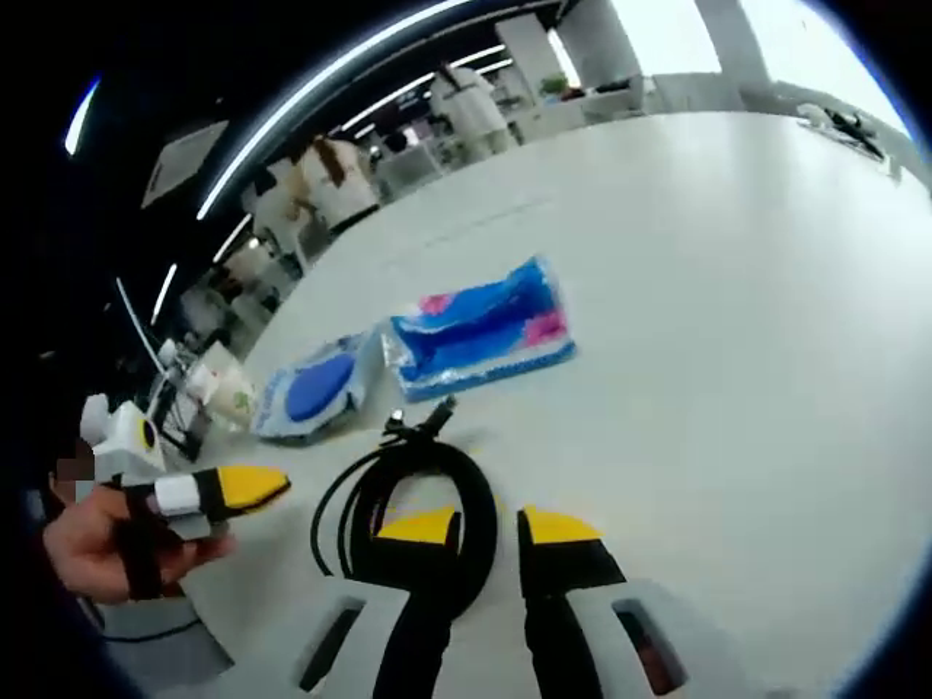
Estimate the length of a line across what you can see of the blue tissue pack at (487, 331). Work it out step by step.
True span ≈ 13.1 cm
Opposite edges: (391, 367), (561, 304)
Span in pixels = √((561 − 391)² + (367 − 304)²) = 181 px
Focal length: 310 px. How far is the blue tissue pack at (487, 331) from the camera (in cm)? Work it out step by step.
Distance = focal length × true span / span in pixels = 310 × 13.1 / 181 = 22.4 cm
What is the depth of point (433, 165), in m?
2.133
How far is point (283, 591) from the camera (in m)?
0.146
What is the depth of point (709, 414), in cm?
11.7
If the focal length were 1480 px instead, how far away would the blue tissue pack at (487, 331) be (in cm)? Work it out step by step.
Distance = focal length × true span / span in pixels = 1480 × 13.1 / 181 = 107.1 cm
